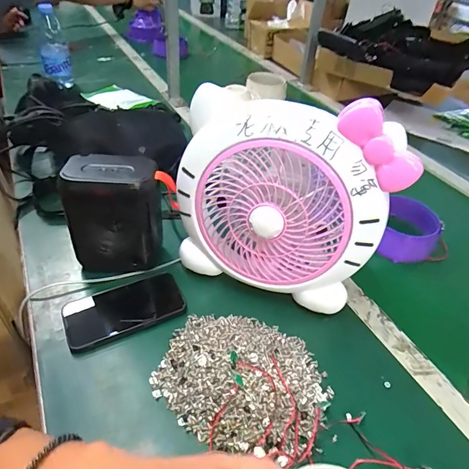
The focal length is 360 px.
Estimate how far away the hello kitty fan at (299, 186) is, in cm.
44.5
